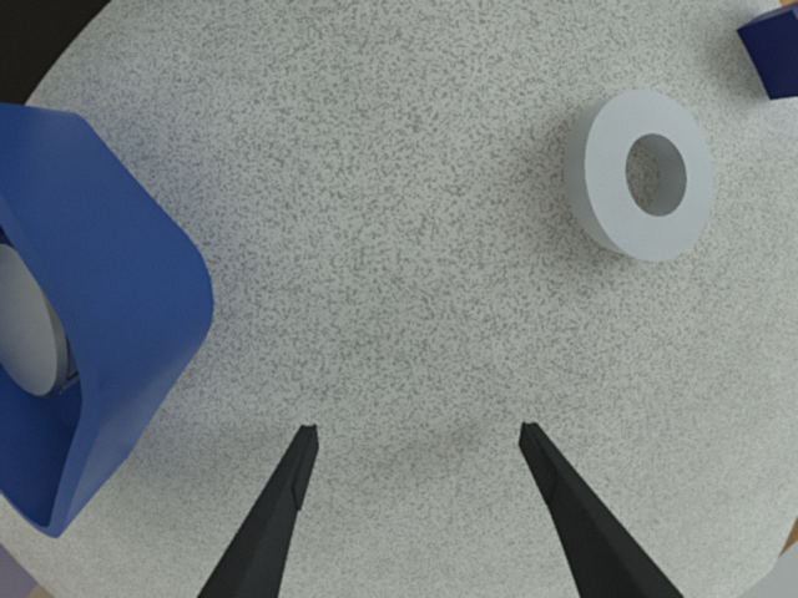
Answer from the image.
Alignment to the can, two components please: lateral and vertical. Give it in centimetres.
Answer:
Left 17.6 cm / up 4.9 cm.
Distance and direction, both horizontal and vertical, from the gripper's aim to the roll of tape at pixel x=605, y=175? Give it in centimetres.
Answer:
Right 6.3 cm / up 10.5 cm.
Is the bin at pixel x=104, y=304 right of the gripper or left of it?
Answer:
Left.
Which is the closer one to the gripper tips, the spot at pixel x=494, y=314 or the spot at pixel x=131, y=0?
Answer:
The spot at pixel x=494, y=314.
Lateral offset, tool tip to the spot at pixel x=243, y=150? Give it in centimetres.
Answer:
Left 6.9 cm.
